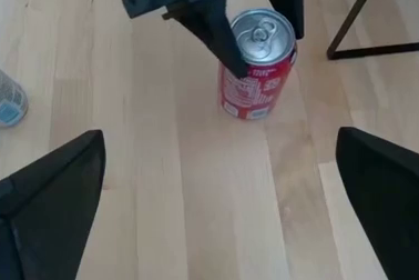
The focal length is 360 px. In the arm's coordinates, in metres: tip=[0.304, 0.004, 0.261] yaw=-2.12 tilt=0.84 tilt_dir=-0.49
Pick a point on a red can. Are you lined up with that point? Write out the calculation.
Red can: at (253, 74)
Going straight down, the gripper lands at: (214, 238)
Gap right in the image ≈ 0.036 m
Gap up in the image ≈ 0.118 m
Image right, in the arm's axes = (cos(yaw), sin(yaw)) = (cos(-2.12), sin(-2.12)) = (-0.522, -0.853)
Image up, in the arm's axes = (-sin(yaw), cos(yaw)) = (0.853, -0.522)
Move = gap right × image right + gap up × image up = 0.036 × (-0.522, -0.853) + 0.118 × (0.853, -0.522) = (0.082, -0.092) m
New position = tip + move = (0.304, 0.004) + (0.082, -0.092) = (0.386, -0.088) m
Length of the move = √(0.082² + (-0.092)²) = 0.123 m
Lined up (within 0.02 m)? 0.123 ≥ 0.02, so no
